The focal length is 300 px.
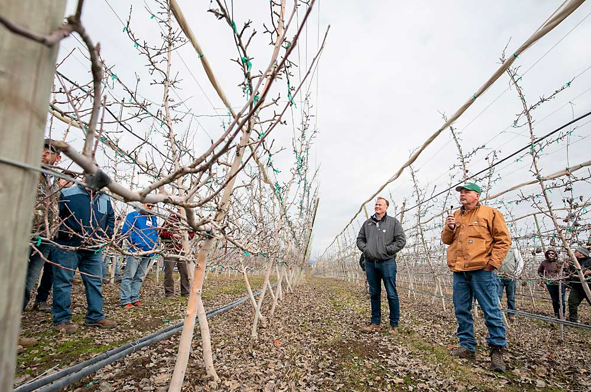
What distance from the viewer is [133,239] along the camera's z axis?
547cm

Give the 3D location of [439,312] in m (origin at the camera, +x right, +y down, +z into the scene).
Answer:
(3.53, 2.85, 7.25)

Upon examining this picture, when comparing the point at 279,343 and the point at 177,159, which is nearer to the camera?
the point at 177,159

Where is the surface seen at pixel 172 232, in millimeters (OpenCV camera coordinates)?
(-1226, 359, 2951)

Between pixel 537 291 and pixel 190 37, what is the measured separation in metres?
21.3

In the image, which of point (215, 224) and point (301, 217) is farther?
point (301, 217)

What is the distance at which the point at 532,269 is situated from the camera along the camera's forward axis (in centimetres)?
1228

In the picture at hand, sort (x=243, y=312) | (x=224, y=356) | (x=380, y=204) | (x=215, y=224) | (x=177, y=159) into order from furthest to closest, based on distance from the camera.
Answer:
(x=243, y=312) > (x=380, y=204) > (x=224, y=356) > (x=177, y=159) > (x=215, y=224)

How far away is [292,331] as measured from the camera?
196 inches

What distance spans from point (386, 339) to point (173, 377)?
339 cm

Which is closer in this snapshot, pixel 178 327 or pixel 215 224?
pixel 215 224

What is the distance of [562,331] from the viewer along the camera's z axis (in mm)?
4500

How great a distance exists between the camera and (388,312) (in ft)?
22.6

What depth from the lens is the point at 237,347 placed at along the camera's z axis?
3895 millimetres

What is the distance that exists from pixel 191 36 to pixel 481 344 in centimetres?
535

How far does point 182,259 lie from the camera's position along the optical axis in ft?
8.18

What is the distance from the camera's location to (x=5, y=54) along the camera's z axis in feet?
2.07

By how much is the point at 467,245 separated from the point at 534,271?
11108 millimetres

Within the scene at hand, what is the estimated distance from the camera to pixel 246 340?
4.23m

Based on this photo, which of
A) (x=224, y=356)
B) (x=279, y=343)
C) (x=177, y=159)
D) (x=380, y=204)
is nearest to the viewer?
(x=177, y=159)

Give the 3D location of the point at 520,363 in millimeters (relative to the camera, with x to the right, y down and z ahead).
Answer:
(2703, 2010, 3564)

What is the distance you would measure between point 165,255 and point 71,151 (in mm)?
1612

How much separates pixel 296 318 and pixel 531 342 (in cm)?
390
